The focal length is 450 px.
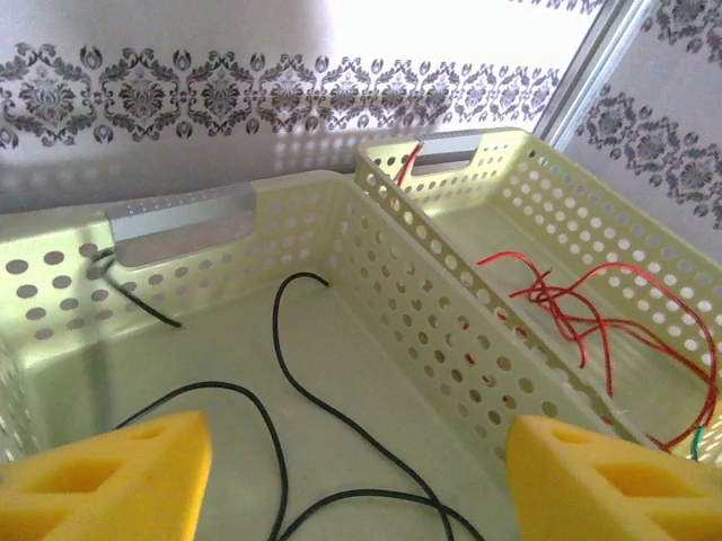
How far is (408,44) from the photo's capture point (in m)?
0.416

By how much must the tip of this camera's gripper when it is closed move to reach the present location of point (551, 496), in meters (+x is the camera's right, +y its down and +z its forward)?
(0.033, 0.004, -0.019)

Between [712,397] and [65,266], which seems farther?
[712,397]

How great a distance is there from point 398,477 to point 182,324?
0.158 metres

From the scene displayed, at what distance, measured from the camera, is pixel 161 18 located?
0.301m

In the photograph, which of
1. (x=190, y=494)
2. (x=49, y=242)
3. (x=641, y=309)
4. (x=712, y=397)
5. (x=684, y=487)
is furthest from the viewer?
(x=641, y=309)

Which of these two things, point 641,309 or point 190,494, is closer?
point 190,494

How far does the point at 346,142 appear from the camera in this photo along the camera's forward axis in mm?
461

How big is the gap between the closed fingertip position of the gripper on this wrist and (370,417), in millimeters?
176

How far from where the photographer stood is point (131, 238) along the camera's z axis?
0.226 metres

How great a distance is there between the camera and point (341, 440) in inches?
9.74

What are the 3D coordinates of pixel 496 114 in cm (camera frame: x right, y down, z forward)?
(18.0, -20.1, 55.4)

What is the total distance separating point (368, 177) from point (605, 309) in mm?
246

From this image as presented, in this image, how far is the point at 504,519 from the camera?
0.777ft

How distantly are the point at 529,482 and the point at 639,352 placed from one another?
1.116 ft

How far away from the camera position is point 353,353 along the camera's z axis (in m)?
0.291

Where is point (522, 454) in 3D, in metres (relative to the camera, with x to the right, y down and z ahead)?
(0.033, 0.035, 0.086)

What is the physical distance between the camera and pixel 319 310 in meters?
0.310

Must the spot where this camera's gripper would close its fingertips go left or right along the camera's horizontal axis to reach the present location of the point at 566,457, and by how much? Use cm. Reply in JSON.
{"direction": "right", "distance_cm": 3.4}

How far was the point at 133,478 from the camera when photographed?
66mm

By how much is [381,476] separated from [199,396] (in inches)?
4.31

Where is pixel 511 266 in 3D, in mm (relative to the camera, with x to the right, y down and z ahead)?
(143, -7, 402)

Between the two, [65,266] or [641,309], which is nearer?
[65,266]

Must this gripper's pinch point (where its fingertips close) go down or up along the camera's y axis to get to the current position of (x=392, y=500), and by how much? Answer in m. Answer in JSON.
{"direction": "down", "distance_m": 0.084}

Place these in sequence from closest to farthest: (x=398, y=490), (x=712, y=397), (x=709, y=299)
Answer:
(x=398, y=490), (x=712, y=397), (x=709, y=299)

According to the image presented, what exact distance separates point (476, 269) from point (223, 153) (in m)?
0.259

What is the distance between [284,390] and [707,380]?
31.6cm
